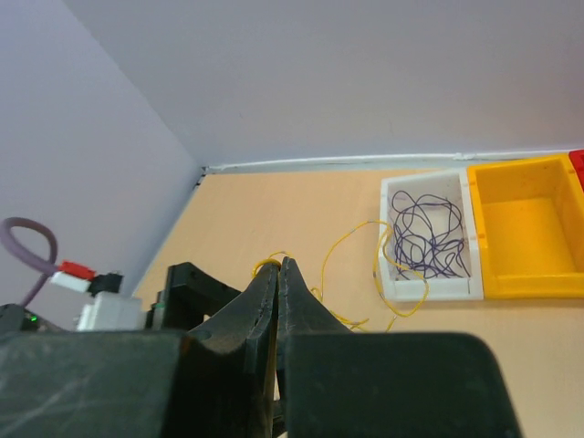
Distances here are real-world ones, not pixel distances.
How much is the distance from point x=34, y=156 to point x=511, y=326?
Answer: 77.3 cm
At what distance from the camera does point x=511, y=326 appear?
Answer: 43.3 cm
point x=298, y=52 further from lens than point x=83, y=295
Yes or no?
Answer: no
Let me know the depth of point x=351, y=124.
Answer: 66.5 cm
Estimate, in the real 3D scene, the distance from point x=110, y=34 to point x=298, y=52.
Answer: 37.9 cm
